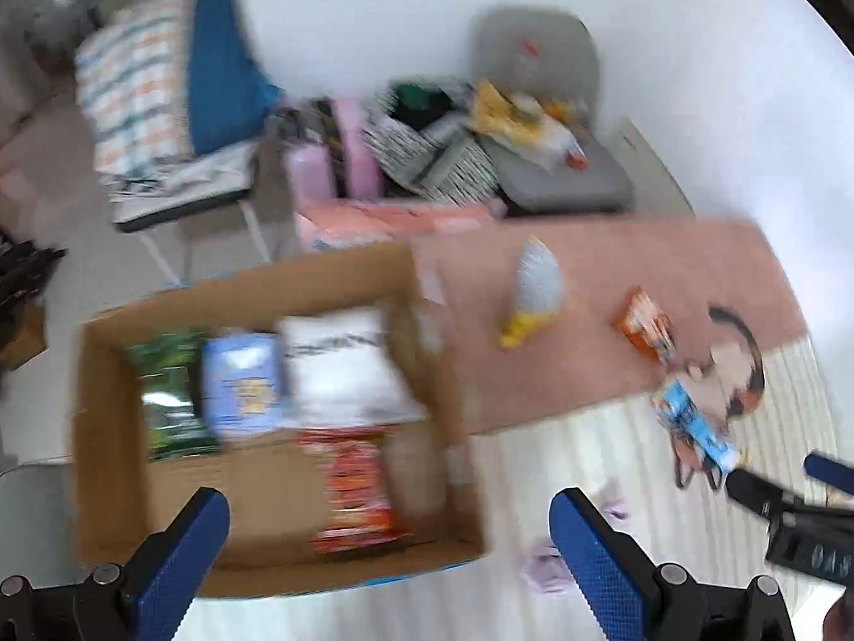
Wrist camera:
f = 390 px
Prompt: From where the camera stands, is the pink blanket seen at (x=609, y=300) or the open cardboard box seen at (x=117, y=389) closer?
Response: Should be the open cardboard box.

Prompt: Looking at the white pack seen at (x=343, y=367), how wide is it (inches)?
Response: It measures about 3.7 inches.

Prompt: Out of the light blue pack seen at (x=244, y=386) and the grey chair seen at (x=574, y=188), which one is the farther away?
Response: The grey chair is the farther one.

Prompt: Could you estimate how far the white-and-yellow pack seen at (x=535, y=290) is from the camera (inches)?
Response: It's about 14.8 inches away.

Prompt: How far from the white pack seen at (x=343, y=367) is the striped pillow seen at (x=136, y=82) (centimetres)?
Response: Estimated: 94.7 centimetres.

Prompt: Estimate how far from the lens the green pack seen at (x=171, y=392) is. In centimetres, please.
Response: It's roughly 32.6 centimetres from the lens.

